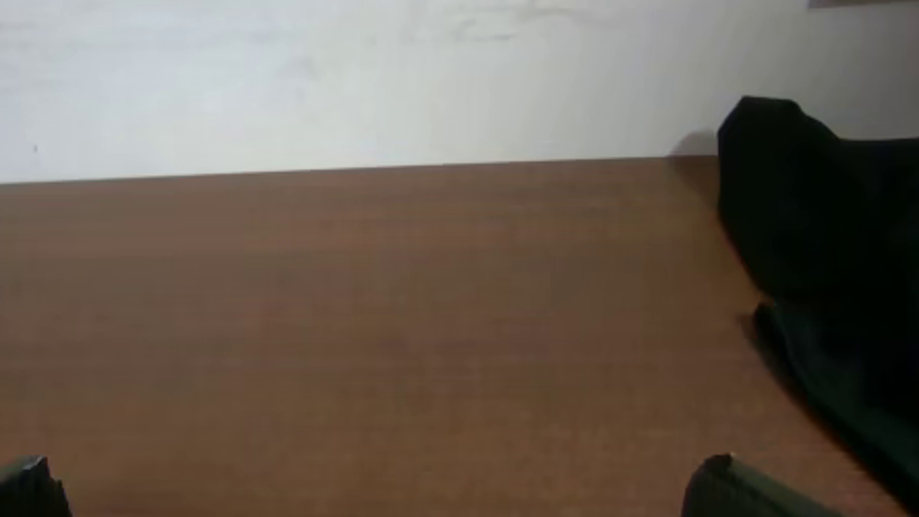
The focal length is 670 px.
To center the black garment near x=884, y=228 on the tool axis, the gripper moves 28.1cm to the right and 7.2cm down.
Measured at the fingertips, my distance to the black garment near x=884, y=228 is 39.5cm.
